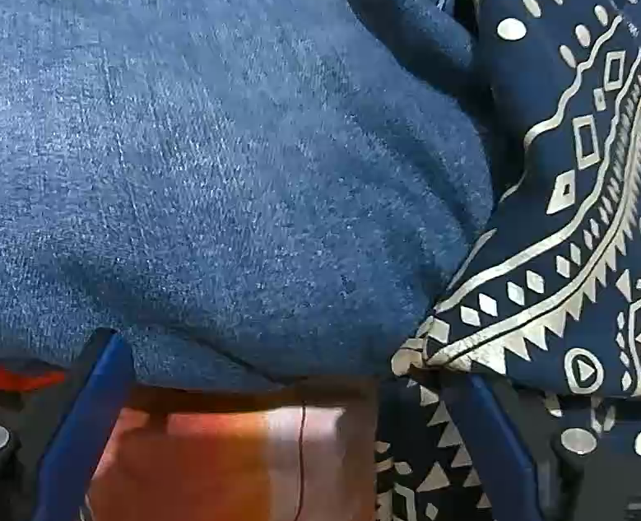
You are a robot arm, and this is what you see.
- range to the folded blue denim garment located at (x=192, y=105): 131 mm.
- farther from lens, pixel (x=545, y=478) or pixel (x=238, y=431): Pixel (x=238, y=431).
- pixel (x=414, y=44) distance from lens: 144 mm.
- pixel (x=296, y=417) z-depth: 179 mm.
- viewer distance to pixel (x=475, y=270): 110 mm.
